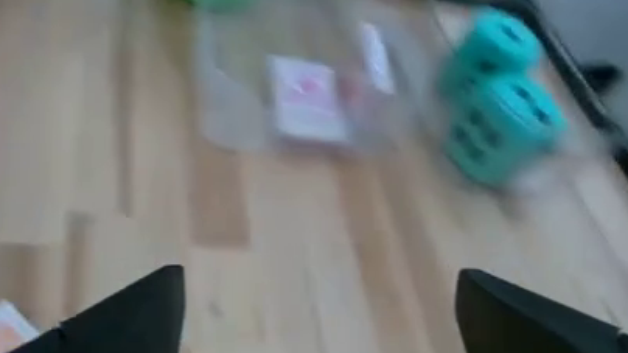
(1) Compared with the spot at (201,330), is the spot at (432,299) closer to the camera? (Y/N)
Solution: N.
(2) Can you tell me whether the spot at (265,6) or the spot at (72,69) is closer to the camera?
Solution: spot at (72,69)
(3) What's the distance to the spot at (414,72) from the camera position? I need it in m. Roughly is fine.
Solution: 0.62
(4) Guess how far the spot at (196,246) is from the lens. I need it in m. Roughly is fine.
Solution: 0.37
